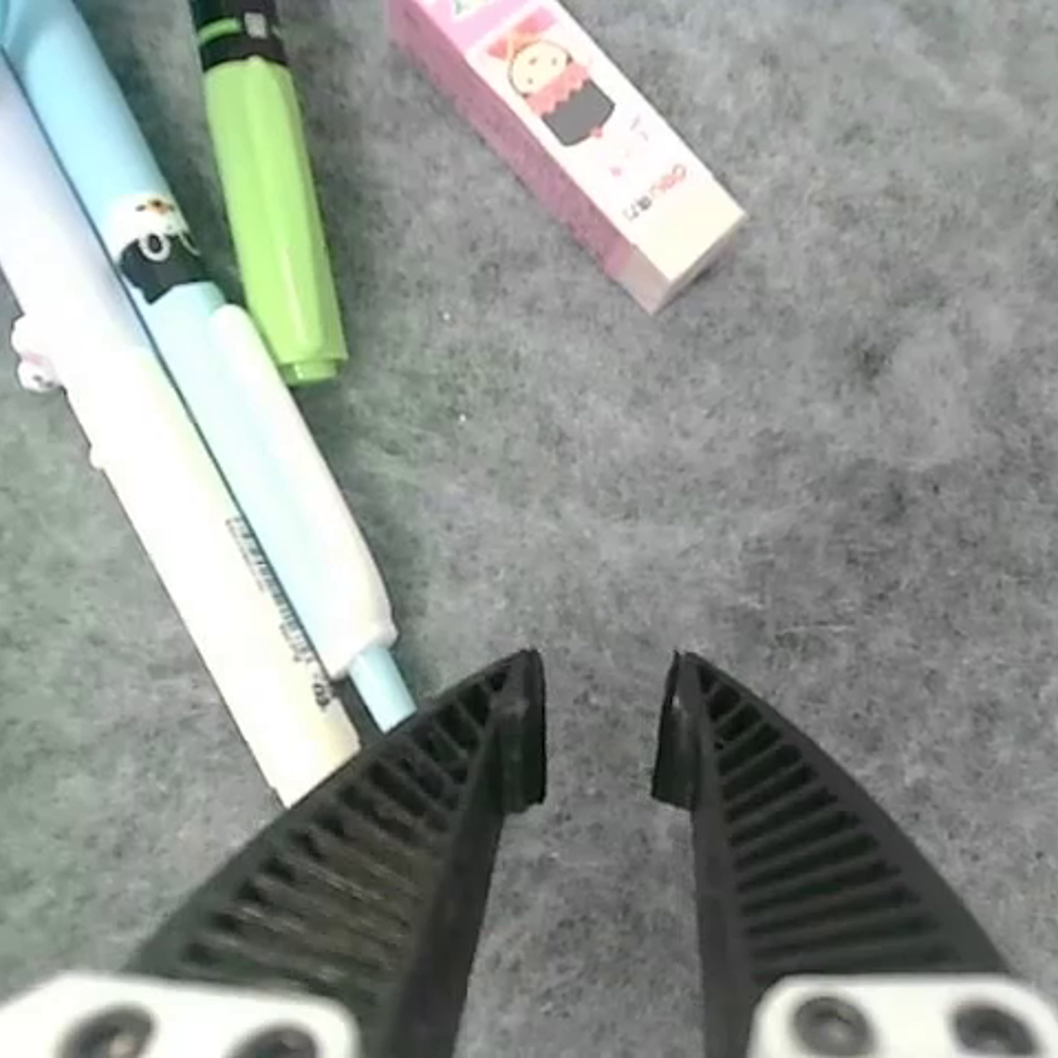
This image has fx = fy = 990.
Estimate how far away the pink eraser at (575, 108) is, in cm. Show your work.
True span ~ 2.0 cm
Edge pixels: (511, 166), (618, 70)
Span in pixels = sqrt((618 - 511)**2 + (166 - 70)**2) = 144 px
Distance = focal length * true span / span in pixels = 990 * 2.0 / 144 = 13.8 cm
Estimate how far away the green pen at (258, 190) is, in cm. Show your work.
True span ~ 1.1 cm
Edge pixels: (226, 197), (312, 180)
Span in pixels = sqrt((312 - 226)**2 + (197 - 180)**2) = 88 px
Distance = focal length * true span / span in pixels = 990 * 1.1 / 88 = 12.4 cm
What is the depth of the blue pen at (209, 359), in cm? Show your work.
True span ~ 1.2 cm
Edge pixels: (172, 379), (256, 335)
Span in pixels = sqrt((256 - 172)**2 + (379 - 335)**2) = 95 px
Distance = focal length * true span / span in pixels = 990 * 1.2 / 95 = 12.5 cm
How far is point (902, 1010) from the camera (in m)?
0.074
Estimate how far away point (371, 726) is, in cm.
13.5
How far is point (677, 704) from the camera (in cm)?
12.0
